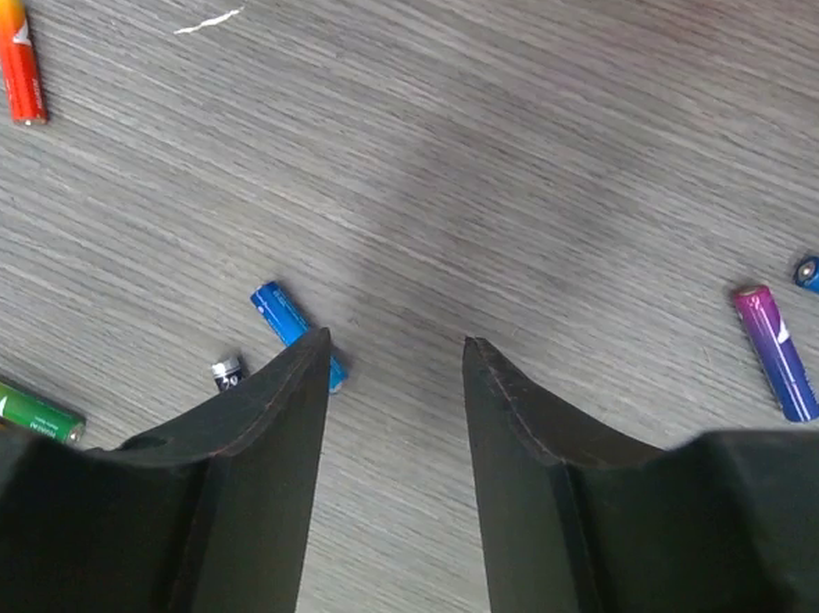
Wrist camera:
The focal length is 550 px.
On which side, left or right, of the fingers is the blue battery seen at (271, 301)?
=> left
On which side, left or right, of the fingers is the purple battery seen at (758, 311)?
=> right
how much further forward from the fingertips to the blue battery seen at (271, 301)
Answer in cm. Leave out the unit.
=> 3
